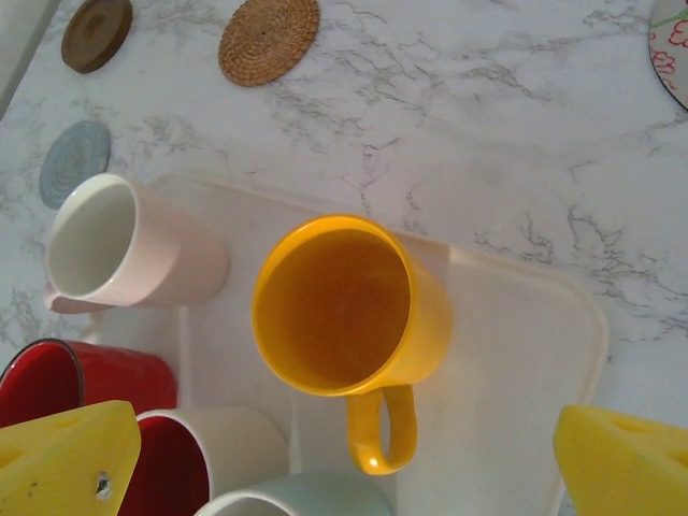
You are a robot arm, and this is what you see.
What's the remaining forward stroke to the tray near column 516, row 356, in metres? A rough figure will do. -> Roughly 0.13 metres.
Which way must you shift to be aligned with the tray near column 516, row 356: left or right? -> I'd say right.
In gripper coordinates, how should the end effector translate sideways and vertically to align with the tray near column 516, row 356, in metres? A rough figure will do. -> It's 0.10 metres right and 0.08 metres down in the gripper's frame.
